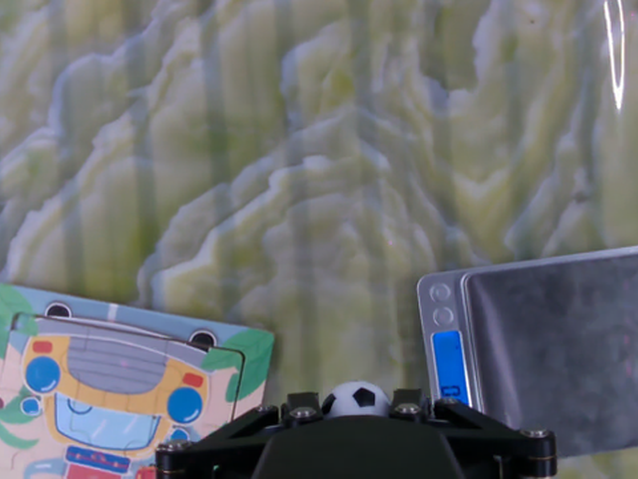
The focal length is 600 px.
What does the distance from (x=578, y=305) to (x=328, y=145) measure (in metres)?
0.154

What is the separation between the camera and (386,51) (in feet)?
1.053

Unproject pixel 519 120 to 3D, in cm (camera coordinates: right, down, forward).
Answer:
(10.7, -6.4, 31.7)

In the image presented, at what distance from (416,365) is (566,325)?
0.080 metres

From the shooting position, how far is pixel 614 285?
0.986ft

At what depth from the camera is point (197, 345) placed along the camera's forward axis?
31.7 cm

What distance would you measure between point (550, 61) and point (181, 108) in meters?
0.199

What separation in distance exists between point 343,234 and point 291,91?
0.081 meters

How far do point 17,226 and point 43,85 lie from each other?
7.5 cm

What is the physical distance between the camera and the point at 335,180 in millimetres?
321

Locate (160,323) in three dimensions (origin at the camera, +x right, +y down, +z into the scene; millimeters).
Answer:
(-82, 44, 319)

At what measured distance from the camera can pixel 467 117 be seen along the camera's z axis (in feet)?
1.047

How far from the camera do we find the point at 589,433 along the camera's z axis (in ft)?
0.983

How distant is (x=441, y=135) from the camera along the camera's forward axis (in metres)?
0.320

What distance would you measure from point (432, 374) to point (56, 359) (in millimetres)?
195

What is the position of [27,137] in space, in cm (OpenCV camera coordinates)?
(-15.2, -5.3, 32.8)

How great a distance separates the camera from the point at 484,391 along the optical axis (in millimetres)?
304

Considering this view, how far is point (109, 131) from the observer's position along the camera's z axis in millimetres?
327
